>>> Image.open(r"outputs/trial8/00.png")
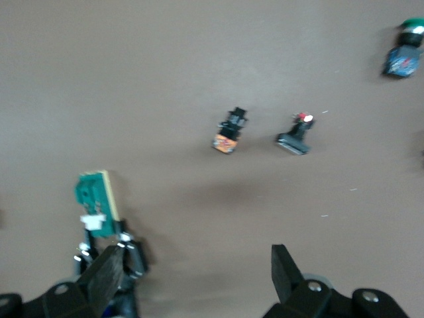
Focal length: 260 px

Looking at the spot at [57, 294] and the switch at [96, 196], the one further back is the switch at [96, 196].
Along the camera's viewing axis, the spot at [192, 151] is 0.458 metres out.
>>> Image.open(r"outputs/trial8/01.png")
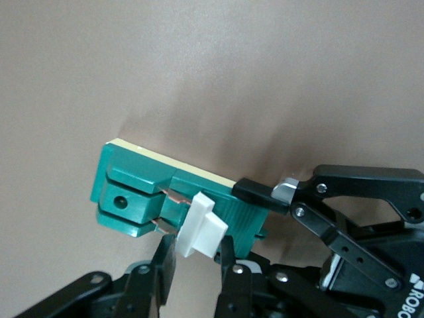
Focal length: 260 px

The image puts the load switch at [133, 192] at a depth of 0.148 metres.
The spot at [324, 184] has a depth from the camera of 0.138 metres.
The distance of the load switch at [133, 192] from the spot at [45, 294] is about 0.173 metres.
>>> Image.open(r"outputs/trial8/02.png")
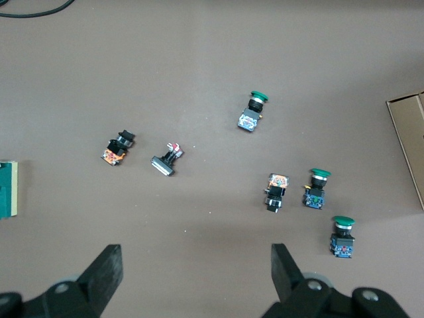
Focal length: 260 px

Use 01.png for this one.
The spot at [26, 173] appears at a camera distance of 0.203 metres.
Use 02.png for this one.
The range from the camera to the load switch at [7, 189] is 0.545 metres.
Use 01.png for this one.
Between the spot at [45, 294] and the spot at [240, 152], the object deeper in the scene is the spot at [45, 294].
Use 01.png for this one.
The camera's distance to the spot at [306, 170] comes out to 0.184 metres.
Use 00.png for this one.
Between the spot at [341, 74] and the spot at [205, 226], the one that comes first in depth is the spot at [341, 74].
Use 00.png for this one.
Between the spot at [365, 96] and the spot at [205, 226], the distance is 0.355 metres.
